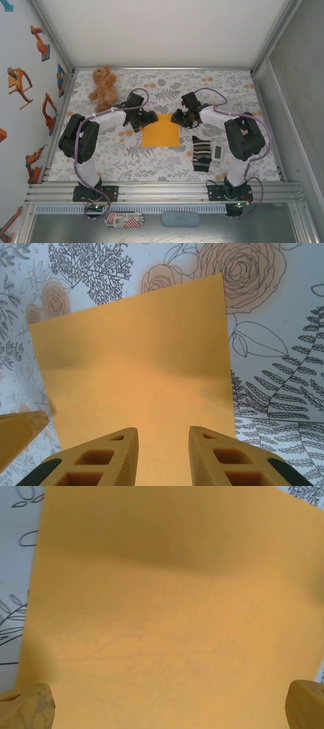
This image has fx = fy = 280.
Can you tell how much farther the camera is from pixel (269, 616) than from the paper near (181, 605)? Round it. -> 3 cm
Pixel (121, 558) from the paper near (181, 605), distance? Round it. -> 4 cm
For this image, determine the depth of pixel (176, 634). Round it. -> 13 cm
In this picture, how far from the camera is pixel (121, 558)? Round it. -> 10 cm
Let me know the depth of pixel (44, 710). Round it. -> 9 cm
